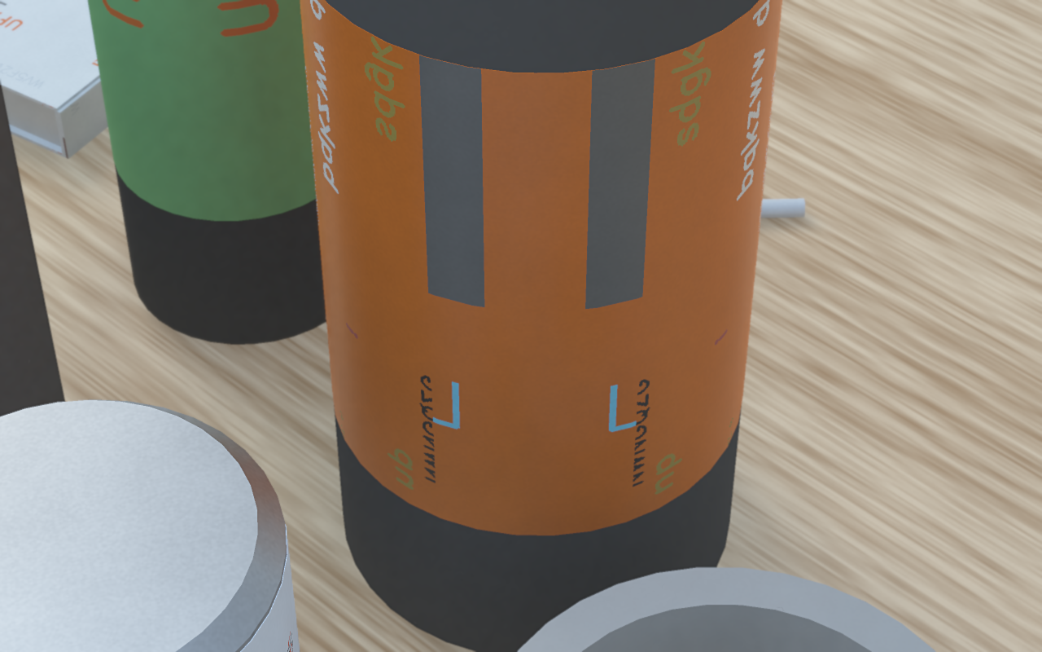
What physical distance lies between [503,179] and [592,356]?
0.046m

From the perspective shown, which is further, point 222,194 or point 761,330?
point 761,330

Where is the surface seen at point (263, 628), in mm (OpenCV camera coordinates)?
(-38, 45, 327)

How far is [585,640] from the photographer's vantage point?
411 millimetres

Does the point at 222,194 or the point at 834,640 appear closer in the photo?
the point at 834,640

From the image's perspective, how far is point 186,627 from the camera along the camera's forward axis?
1.047 ft

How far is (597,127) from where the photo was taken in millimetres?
370

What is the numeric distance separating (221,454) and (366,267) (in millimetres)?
75

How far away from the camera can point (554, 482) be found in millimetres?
430

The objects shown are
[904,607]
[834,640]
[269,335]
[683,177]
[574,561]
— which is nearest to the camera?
[683,177]

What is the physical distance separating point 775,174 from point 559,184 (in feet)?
0.713

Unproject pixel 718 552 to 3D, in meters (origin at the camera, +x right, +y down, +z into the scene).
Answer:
(0.043, 0.050, 0.483)

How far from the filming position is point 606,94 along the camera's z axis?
0.366 metres

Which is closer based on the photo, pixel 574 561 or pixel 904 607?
pixel 574 561

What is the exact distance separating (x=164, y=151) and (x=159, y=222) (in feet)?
0.078

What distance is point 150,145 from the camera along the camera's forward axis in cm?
50.1

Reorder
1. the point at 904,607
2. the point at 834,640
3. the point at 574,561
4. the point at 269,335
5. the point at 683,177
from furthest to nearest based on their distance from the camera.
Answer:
the point at 269,335
the point at 904,607
the point at 574,561
the point at 834,640
the point at 683,177

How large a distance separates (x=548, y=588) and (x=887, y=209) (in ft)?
0.572

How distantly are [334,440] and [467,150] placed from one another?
15.5cm

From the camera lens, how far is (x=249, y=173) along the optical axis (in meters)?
0.501

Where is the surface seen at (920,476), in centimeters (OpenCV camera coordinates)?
(9.2, 3.5, 50.6)

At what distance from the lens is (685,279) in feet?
1.329

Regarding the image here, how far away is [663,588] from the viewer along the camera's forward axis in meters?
0.420
